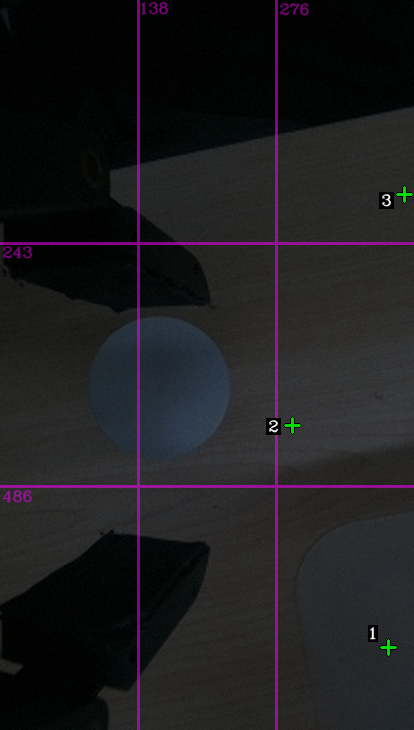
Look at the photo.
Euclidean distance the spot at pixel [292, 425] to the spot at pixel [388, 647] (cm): 10
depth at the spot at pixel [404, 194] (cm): 18
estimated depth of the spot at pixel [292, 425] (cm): 18
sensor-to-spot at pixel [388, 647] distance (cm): 17
